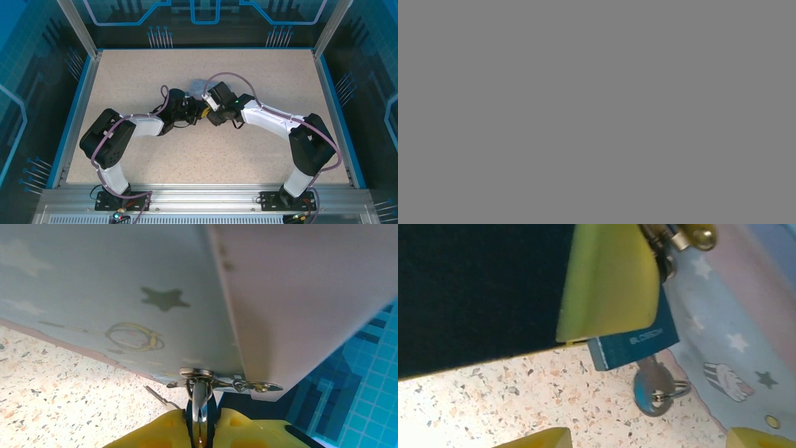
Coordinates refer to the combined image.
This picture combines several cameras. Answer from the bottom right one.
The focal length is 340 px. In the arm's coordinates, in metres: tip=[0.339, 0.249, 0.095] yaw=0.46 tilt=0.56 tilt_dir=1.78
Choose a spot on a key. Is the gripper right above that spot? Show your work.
Key: pixel (651, 393)
Spot straight below the gripper: (624, 398)
Offset right in the picture: about 0.000 m
Offset up in the picture: about 0.014 m
Picture right, in the arm's axes = (cos(yaw), sin(yaw)) = (cos(0.46), sin(0.46)) = (0.896, 0.444)
Picture up, in the arm's axes = (-sin(yaw), cos(yaw)) = (-0.444, 0.896)
Move = offset right * picture right + offset up * picture up = 0.000 * (0.896, 0.444) + 0.014 * (-0.444, 0.896) = (-0.006, 0.013) m
Target = tip + move = (0.339, 0.249) + (-0.006, 0.013) = (0.333, 0.262) m
Distance to move = sqrt((-0.006)^2 + 0.013^2) = 0.014 m
Lined up (within 0.02 m)? 0.014 < 0.02, so yes
